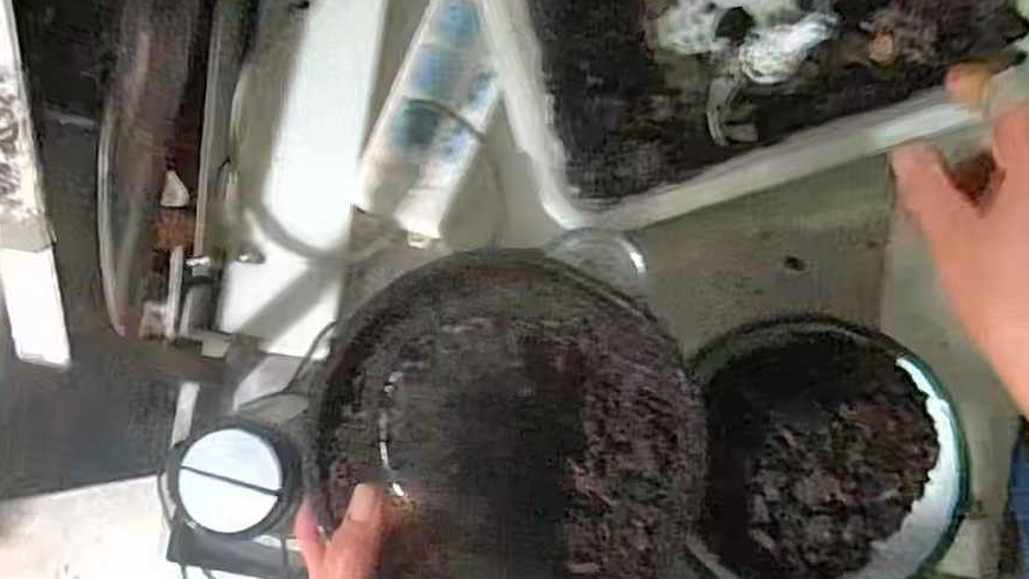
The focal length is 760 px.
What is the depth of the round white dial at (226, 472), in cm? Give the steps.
Endpoints: (167, 479), (300, 479)
True size ≈ 7.6 cm
Size in pixels = 300 − 167 = 133 px
Depth = focal length × true size ÷ size in pixels = 760 × 7.6 ÷ 133 = 43.4 cm
